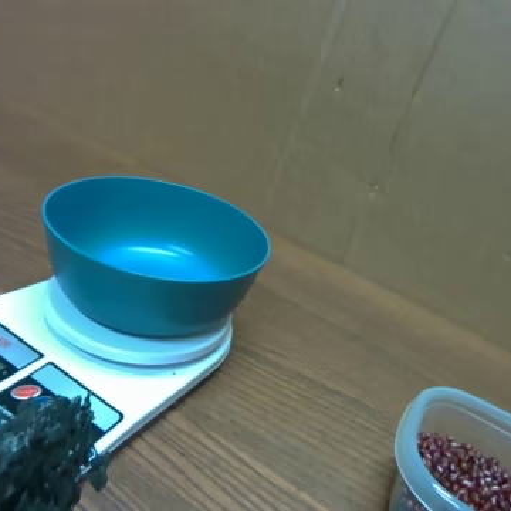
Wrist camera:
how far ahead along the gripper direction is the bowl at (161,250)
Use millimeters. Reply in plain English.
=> Projected onto the approach axis, the distance from the fingertips to the bowl at (161,250) comes to 311 mm.
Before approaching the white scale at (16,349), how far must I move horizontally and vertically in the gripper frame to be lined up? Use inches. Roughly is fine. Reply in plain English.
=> The sideways and vertical offset from the gripper's axis to the white scale at (16,349) is 8 in left and 4 in down.
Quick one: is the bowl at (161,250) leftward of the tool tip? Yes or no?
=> yes
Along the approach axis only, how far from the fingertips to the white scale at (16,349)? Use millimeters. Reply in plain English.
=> The forward distance from the fingertips along the approach axis to the white scale at (16,349) is 174 mm.
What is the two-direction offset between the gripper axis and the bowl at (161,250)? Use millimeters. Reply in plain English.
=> The alignment correction needed for the bowl at (161,250) in the gripper frame is 145 mm left and 101 mm down.
